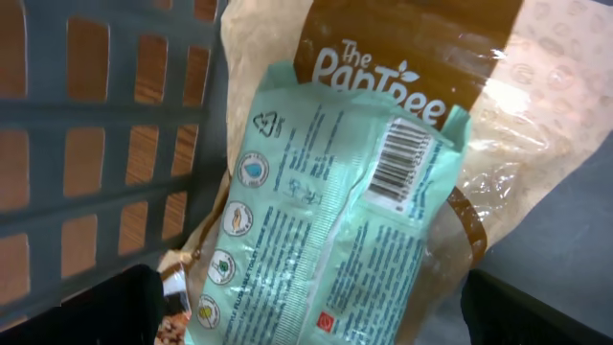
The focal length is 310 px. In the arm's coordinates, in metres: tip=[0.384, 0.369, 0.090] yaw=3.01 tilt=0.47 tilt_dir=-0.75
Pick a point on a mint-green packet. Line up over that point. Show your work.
Mint-green packet: at (326, 230)
Going straight down, the gripper lands at: (317, 267)
Gap right in the picture ≈ 0.002 m
Gap up in the picture ≈ 0.012 m
Picture right, in the arm's axes = (cos(yaw), sin(yaw)) = (cos(3.01), sin(3.01)) = (-0.991, 0.131)
Picture up, in the arm's axes = (-sin(yaw), cos(yaw)) = (-0.131, -0.991)
Move = gap right · picture right + gap up · picture up = 0.002 · (-0.991, 0.131) + 0.012 · (-0.131, -0.991) = (-0.004, -0.012) m
New position = tip + move = (0.384, 0.369) + (-0.004, -0.012) = (0.380, 0.357) m
Distance to move = √((-0.004)² + (-0.012)²) = 0.013 m
Lined up before moving (within 0.02 m)? 0.013 < 0.02, so yes
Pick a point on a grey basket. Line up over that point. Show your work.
Grey basket: at (96, 122)
Going straight down, the gripper lands at: (317, 267)
Gap right in the picture ≈ -0.078 m
Gap up in the picture ≈ 0.048 m
Picture right, in the arm's axes = (cos(yaw), sin(yaw)) = (cos(3.01), sin(3.01)) = (-0.991, 0.131)
Picture up, in the arm's axes = (-sin(yaw), cos(yaw)) = (-0.131, -0.991)
Move = gap right · picture right + gap up · picture up = -0.078 · (-0.991, 0.131) + 0.048 · (-0.131, -0.991) = (0.071, -0.058) m
New position = tip + move = (0.384, 0.369) + (0.071, -0.058) = (0.455, 0.311) m
Distance to move = √(0.071² + (-0.058)²) = 0.092 m
Lined up before moving (within 0.02 m)? 0.092 ≥ 0.02, so no
